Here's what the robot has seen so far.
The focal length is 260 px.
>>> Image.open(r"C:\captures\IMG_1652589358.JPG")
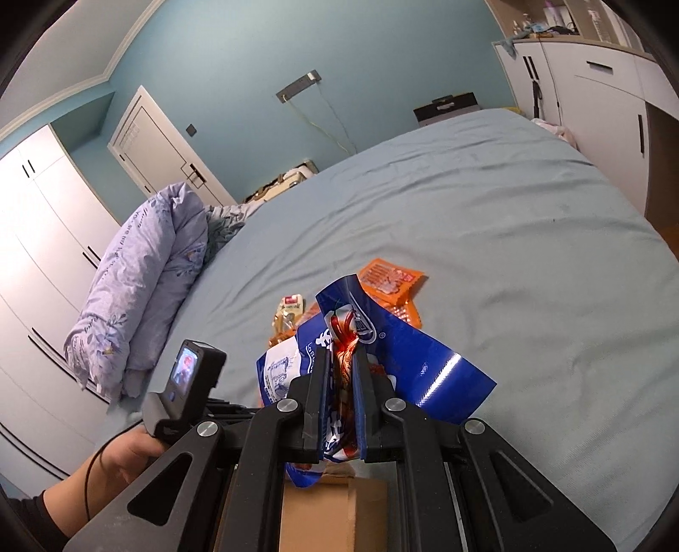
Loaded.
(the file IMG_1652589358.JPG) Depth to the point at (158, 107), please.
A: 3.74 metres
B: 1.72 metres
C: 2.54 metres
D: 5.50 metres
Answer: B
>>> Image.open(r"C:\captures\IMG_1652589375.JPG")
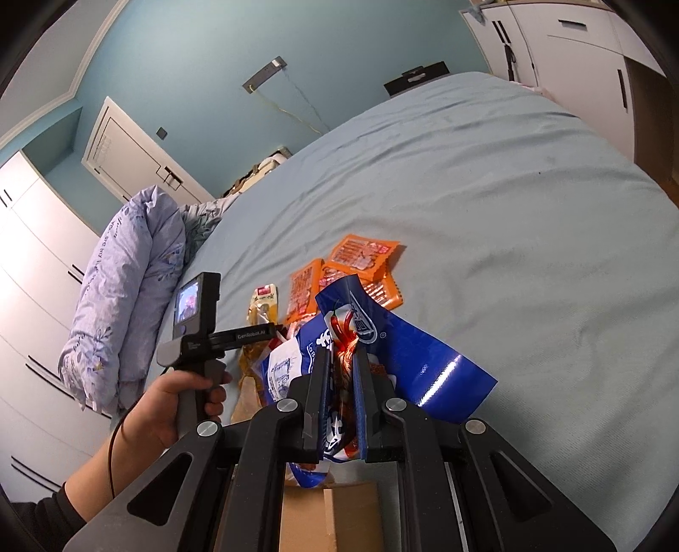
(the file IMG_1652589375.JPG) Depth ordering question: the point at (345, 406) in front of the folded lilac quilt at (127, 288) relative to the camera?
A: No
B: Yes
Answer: B
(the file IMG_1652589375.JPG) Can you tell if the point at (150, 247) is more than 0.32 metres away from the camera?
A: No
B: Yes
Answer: B
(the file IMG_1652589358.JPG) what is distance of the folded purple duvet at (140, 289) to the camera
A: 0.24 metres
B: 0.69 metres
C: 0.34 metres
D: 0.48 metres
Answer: B
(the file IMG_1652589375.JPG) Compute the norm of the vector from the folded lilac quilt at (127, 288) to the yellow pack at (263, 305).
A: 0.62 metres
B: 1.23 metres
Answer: A
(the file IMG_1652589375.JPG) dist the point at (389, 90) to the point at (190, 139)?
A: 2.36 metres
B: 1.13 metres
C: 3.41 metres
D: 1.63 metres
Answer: D
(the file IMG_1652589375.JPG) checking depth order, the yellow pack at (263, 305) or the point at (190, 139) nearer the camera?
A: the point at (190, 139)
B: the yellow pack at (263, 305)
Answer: B
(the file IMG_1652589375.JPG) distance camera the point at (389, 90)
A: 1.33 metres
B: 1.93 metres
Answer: A
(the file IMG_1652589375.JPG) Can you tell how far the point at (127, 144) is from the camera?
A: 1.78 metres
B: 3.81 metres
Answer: A
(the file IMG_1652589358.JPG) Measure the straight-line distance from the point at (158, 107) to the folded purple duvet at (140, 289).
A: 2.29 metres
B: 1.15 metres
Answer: A
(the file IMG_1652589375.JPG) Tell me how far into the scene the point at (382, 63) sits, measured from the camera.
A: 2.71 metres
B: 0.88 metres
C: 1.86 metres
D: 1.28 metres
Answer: D
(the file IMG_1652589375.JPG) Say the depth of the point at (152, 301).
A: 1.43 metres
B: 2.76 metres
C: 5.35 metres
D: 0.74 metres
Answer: D
